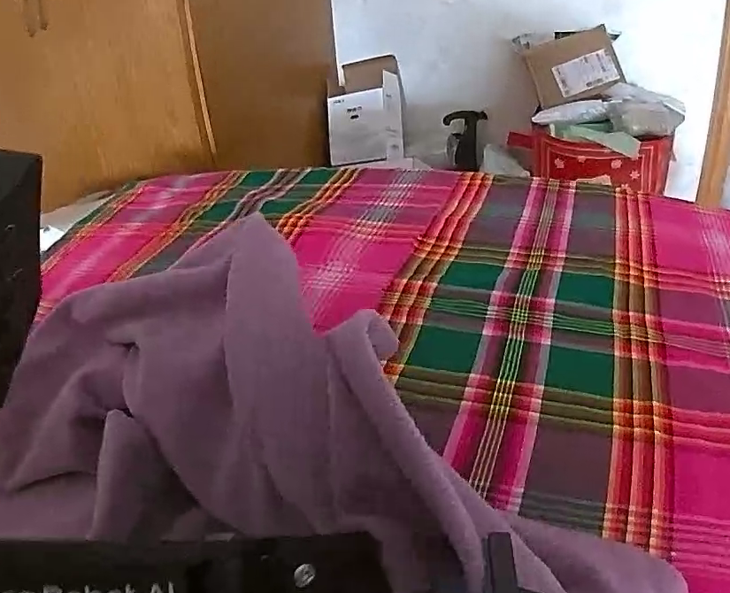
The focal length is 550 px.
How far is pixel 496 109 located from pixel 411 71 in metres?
0.242

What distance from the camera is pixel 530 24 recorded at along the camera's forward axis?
1147mm

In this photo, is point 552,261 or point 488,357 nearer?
point 488,357

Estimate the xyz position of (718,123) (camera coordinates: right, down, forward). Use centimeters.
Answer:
(80.4, -46.3, 106.2)

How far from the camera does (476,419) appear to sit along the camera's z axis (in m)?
0.257

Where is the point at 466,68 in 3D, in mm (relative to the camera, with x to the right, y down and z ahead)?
(226, -585, 1276)

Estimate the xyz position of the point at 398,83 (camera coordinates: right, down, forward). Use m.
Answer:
(0.064, -0.555, 1.337)

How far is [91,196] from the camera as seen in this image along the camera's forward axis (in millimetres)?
1110

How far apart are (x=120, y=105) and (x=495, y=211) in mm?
889

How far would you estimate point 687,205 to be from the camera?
42.6 centimetres

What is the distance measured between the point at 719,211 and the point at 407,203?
0.285 metres

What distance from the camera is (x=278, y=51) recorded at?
1.142 meters

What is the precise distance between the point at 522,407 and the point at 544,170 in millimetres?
948

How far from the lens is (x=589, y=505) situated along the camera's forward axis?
20.5 centimetres

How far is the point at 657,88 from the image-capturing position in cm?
109.1

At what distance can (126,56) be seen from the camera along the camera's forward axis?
36.32 inches

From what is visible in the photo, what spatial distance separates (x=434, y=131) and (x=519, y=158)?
0.850 feet

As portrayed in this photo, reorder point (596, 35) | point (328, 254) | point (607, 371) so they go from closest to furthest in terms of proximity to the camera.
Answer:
point (607, 371)
point (328, 254)
point (596, 35)

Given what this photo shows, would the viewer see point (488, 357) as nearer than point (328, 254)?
Yes

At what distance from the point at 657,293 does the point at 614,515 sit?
0.597 feet

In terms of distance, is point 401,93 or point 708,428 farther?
point 401,93

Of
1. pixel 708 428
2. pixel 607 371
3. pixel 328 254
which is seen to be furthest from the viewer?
pixel 328 254

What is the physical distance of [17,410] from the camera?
0.275m
